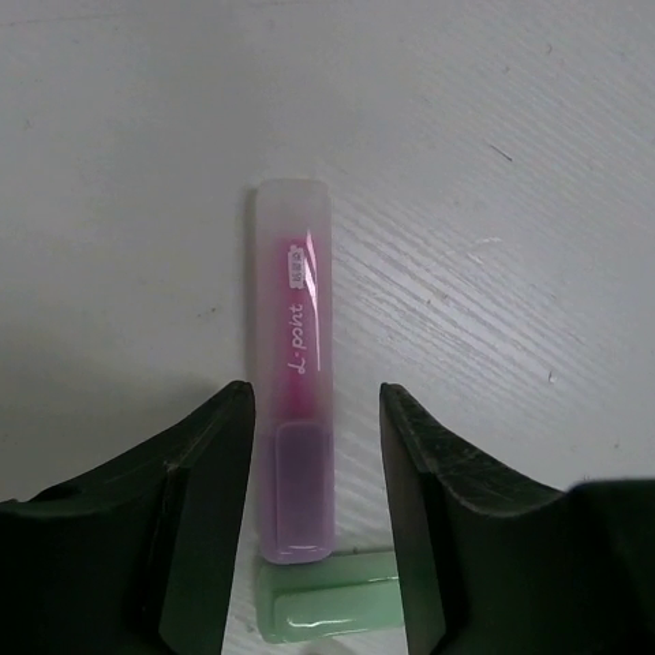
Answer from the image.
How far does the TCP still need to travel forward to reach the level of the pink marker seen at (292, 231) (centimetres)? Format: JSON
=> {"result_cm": 5}
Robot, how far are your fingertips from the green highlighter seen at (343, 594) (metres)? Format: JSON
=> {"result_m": 0.07}
